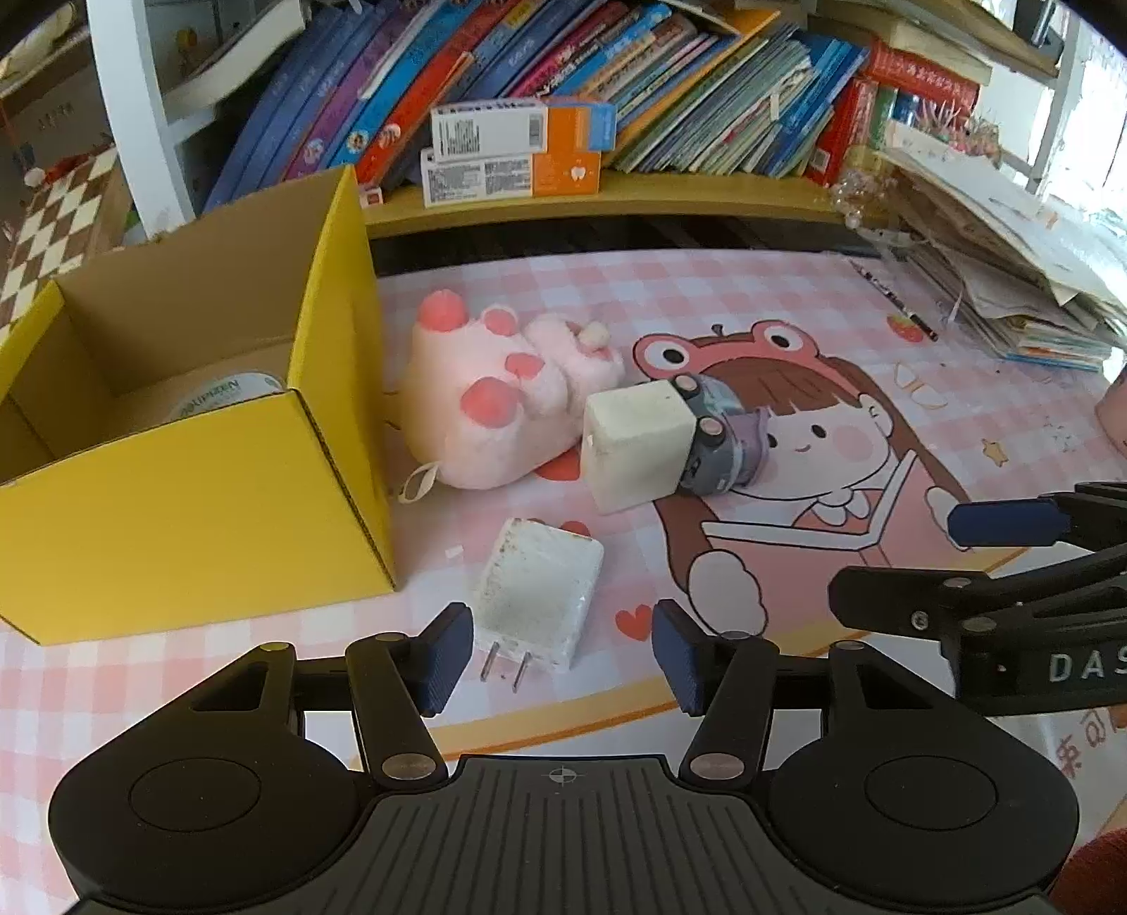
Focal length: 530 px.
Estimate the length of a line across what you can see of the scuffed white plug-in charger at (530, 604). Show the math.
Physical size ≈ 5.5 cm
Edges: (513, 660), (554, 527)
Size in pixels = √((554 − 513)² + (660 − 527)²) = 139 px
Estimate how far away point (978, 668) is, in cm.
7.4
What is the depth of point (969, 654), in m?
0.078
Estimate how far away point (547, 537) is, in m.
0.207
